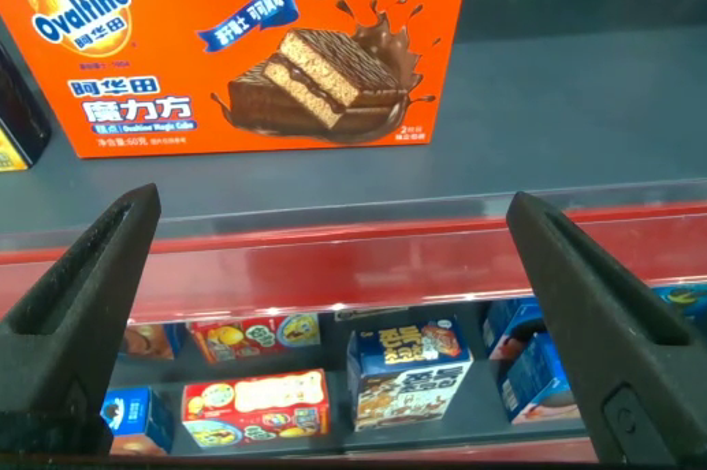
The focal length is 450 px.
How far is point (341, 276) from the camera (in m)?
0.186
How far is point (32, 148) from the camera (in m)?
0.210
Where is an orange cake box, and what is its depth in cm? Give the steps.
Location: (263, 407)
Edges: (182, 418), (328, 400)
Apparent size = sqrt((328 - 182)^2 + (418 - 400)^2) = 147 px
Actual size ≈ 14.0 cm
Depth = focal length * actual size / apparent size = 450 * 14.0 / 147 = 42.9 cm
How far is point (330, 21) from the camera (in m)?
0.164
